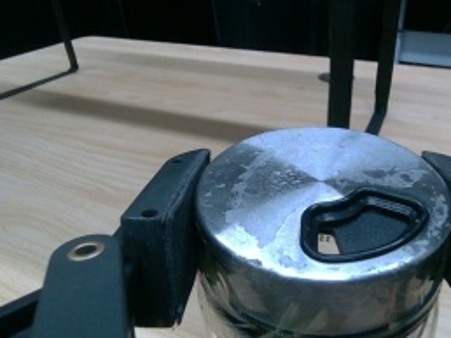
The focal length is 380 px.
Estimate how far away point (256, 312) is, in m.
0.069
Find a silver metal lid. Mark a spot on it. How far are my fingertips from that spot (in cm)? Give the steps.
Where the fingertips would meet: pixel (310, 179), depth ≈ 11.2 cm
Silver metal lid: pixel (296, 291), depth ≈ 6.4 cm
Forward = object depth - fingertip depth = 6.4 - 11.2 = -4.8 cm
Right of the fingertips ≈ -0.6 cm
Down from the fingertips ≈ 1.5 cm
Total distance = √(forward² + right² + down²) = √((-4.8)² + (-0.6)² + 1.5²) = 5.1 cm
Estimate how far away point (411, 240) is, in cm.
7.0
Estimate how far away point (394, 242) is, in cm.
6.8
